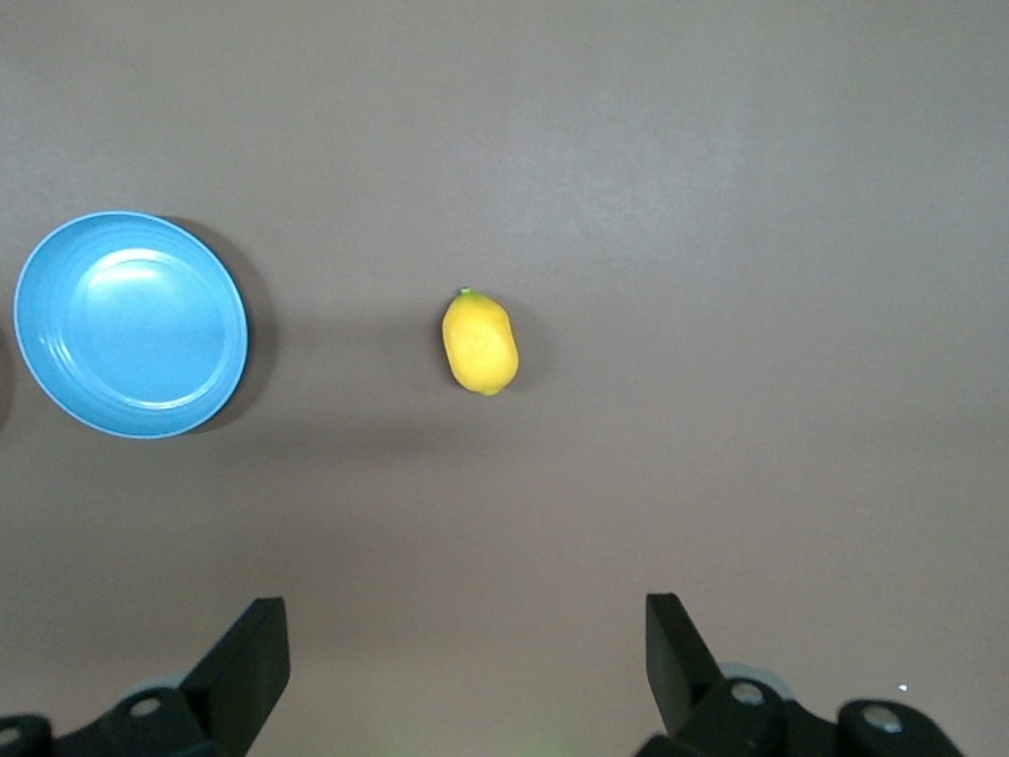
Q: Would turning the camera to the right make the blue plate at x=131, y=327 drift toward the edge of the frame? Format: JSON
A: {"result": "yes"}
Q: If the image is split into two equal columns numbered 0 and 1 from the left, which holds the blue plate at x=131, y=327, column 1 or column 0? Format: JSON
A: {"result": "column 0"}
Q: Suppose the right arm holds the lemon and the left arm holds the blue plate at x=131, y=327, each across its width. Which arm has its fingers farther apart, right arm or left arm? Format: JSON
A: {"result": "left arm"}
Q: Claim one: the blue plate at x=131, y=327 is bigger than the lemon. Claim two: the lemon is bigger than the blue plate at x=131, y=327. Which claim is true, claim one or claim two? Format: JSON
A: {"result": "claim one"}
